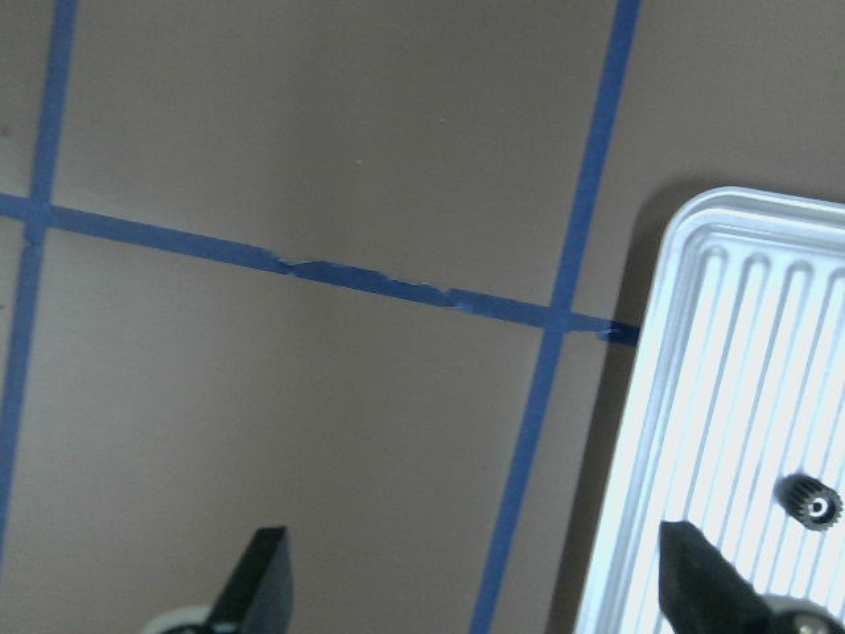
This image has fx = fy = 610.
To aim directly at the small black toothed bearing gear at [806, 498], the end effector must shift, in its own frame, down.
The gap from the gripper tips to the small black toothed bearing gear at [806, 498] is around 8.0 inches.
